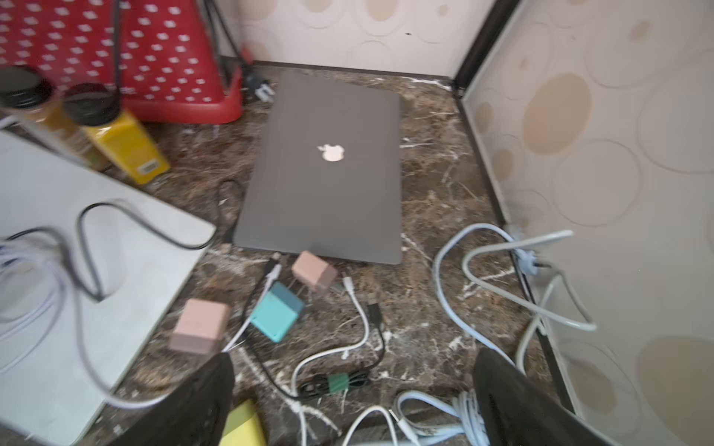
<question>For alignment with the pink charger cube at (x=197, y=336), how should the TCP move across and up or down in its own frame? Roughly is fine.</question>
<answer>left 16 centimetres, then down 12 centimetres</answer>
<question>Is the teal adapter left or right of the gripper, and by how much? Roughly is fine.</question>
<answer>left 9 centimetres</answer>
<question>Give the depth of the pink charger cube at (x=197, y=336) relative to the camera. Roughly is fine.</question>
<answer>24 centimetres</answer>
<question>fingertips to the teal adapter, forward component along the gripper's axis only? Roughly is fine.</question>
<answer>13 centimetres</answer>
